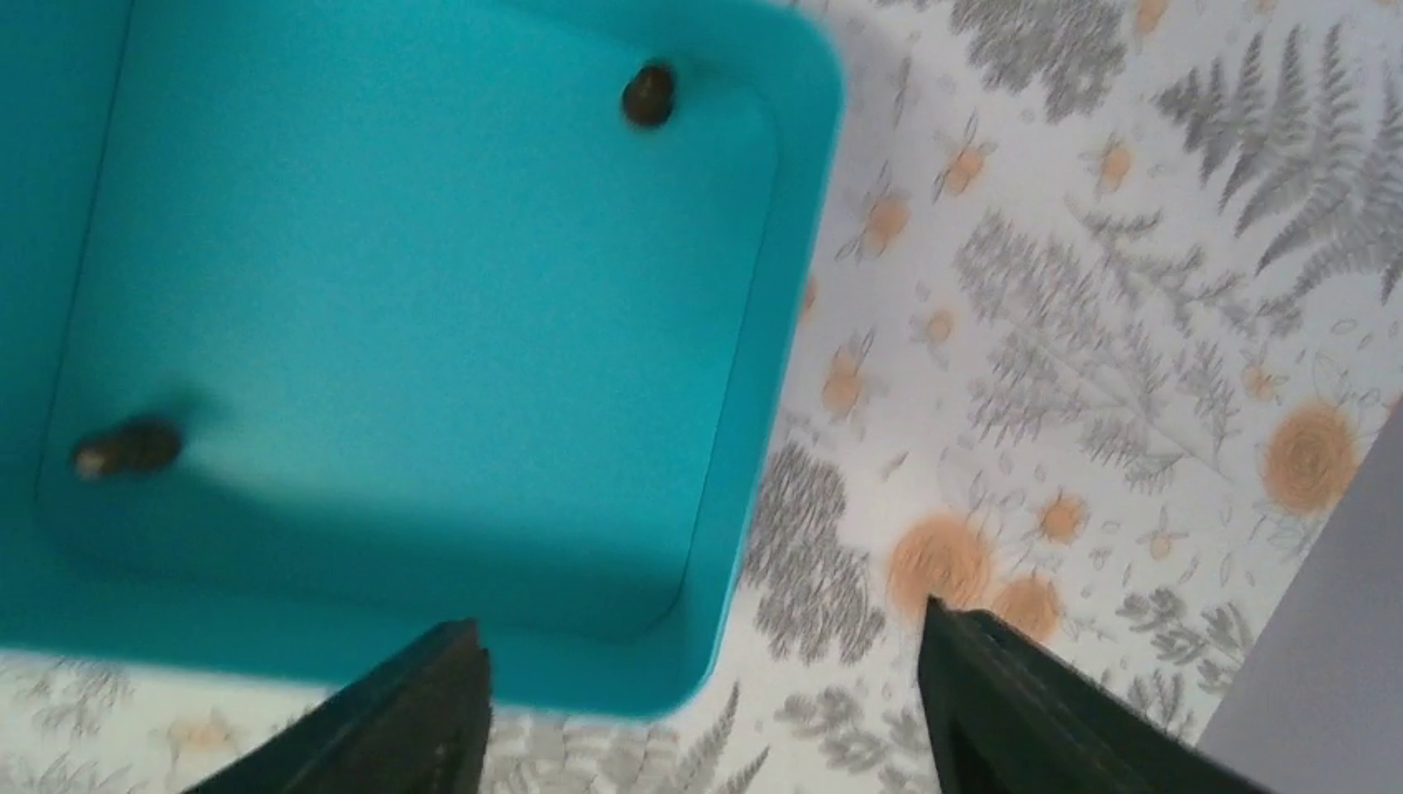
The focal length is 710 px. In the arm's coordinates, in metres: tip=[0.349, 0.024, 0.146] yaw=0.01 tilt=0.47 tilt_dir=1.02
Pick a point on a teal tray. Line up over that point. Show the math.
Teal tray: pixel (435, 285)
Where the gripper would land: (612, 487)
Gap right in the image ≈ -0.052 m
Gap up in the image ≈ 0.064 m
Image right, in the arm's axes = (cos(yaw), sin(yaw)) = (cos(0.01), sin(0.01)) = (1.000, 0.010)
Image up, in the arm's axes = (-sin(yaw), cos(yaw)) = (-0.010, 1.000)
Move = gap right · image right + gap up · image up = -0.052 · (1.000, 0.010) + 0.064 · (-0.010, 1.000) = (-0.053, 0.063) m
New position = tip + move = (0.349, 0.024) + (-0.053, 0.063) = (0.296, 0.087) m
Distance to move = √((-0.053)² + 0.063²) = 0.082 m
Already lined up (within 0.02 m)? 0.082 ≥ 0.02, so no
